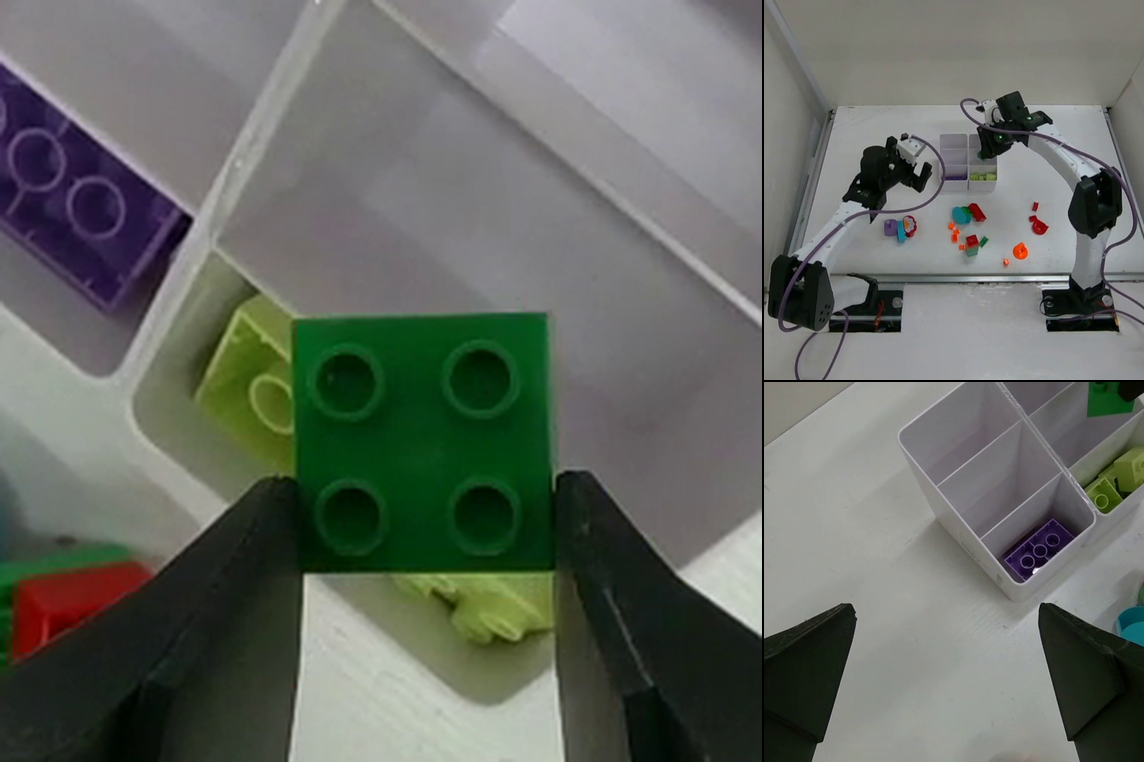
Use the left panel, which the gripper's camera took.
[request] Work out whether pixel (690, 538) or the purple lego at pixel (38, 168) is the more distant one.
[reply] The purple lego at pixel (38, 168) is deeper.
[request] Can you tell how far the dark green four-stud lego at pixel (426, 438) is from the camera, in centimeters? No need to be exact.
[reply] The dark green four-stud lego at pixel (426, 438) sits about 14 centimeters away.
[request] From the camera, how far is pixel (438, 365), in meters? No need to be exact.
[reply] 0.14 meters.
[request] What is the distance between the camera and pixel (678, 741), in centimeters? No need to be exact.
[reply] The camera is 7 centimeters from pixel (678, 741).
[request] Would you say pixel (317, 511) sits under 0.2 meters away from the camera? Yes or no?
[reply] yes
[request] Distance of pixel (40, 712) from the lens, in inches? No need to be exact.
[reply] I'd estimate 3 inches.
